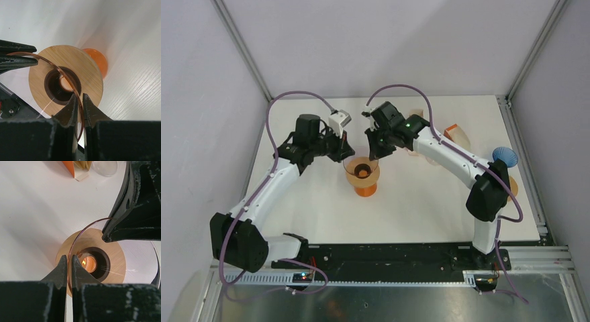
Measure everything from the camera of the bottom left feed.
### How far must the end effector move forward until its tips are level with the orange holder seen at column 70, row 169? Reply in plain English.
Moving straight along its axis, the tool tip reaches the level of the orange holder seen at column 70, row 169 after 30.6cm.

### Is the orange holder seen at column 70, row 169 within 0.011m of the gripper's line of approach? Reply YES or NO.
NO.

